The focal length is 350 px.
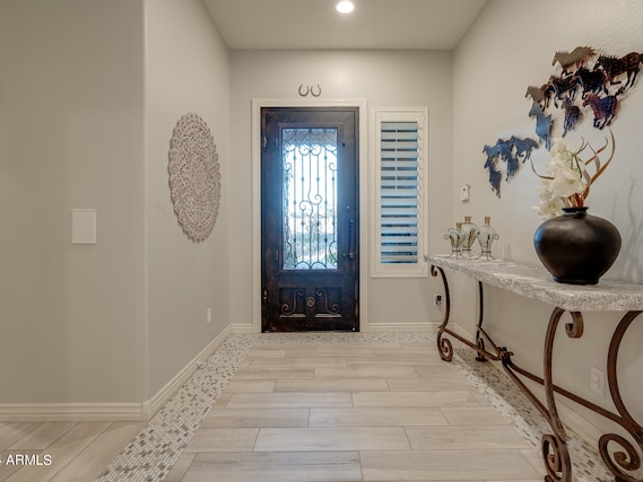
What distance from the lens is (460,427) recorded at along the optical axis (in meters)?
1.82

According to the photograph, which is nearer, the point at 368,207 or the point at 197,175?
the point at 197,175

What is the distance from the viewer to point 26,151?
1917mm

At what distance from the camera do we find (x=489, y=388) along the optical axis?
2248mm

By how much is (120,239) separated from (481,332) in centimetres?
254

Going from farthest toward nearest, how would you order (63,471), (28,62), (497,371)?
(497,371) > (28,62) > (63,471)

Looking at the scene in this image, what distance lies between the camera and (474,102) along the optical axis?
302 cm

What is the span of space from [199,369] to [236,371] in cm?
29

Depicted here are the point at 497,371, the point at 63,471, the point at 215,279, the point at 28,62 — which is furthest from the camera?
the point at 215,279

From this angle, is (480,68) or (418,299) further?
(418,299)

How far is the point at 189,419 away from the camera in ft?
6.40

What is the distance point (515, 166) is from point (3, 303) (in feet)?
10.5

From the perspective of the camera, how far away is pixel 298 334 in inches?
138

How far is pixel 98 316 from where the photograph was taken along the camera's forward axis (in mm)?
1947

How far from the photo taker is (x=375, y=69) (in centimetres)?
349

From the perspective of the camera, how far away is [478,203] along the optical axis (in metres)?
2.96

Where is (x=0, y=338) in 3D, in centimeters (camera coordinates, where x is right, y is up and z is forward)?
(-174, -53, 193)

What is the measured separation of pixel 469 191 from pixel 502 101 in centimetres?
85

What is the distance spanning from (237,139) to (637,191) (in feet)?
10.3

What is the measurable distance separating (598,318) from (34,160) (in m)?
2.99

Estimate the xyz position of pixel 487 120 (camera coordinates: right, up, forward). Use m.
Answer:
(1.35, 0.98, 2.77)

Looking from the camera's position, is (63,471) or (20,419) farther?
(20,419)

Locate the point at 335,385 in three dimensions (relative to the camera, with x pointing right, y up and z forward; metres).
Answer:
(0.09, -0.97, 2.33)
